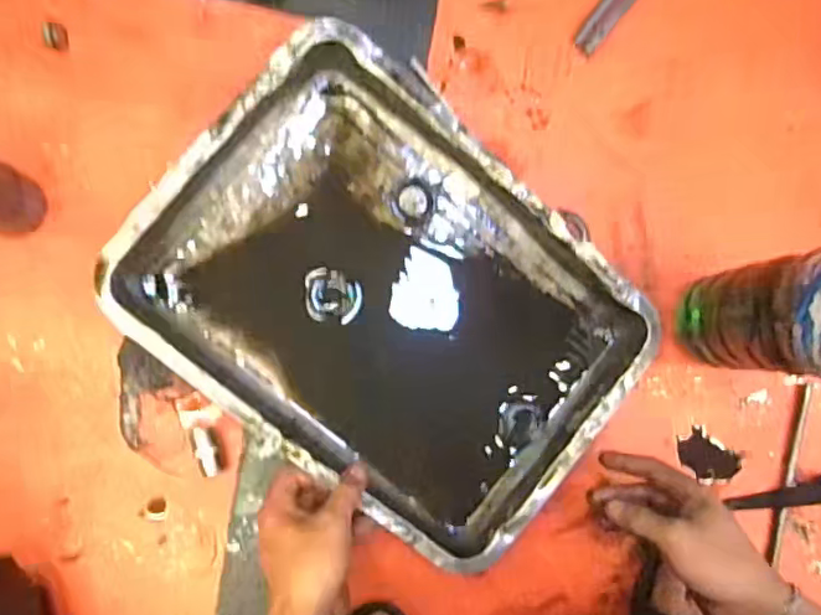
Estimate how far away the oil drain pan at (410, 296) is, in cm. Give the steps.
Edges: (187, 147), (584, 455)
Actual span ≈ 41.3 cm
Apparent span = √((584 - 187)² + (455 - 147)²) = 502 px
Focal length ≈ 690 px
Depth = focal length × actual span / apparent span = 690 × 41.3 / 502 = 56.8 cm
